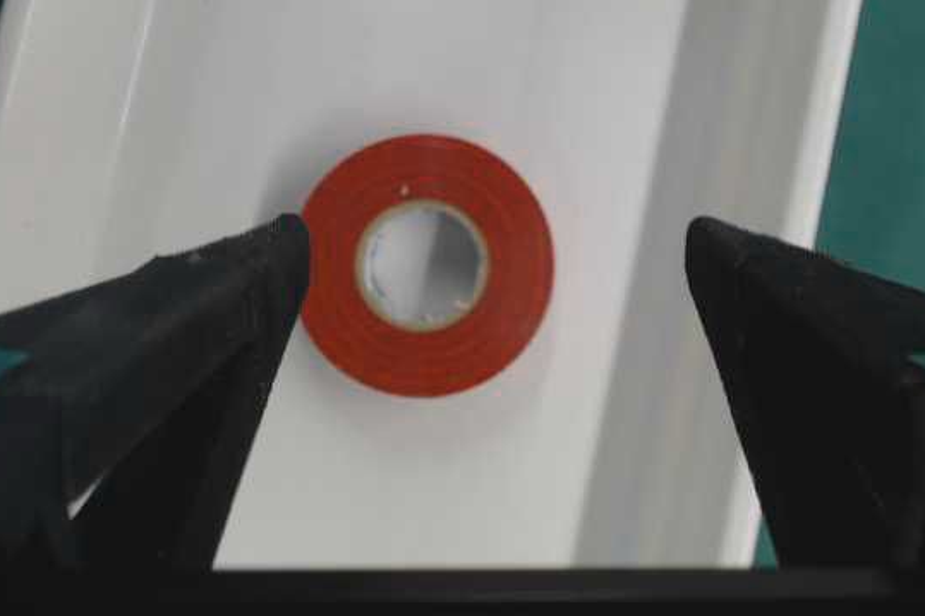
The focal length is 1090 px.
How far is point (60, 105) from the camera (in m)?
0.304
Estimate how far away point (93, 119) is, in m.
0.317
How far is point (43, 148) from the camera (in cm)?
30.0
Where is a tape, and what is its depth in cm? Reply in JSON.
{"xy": [423, 354], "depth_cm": 30.2}
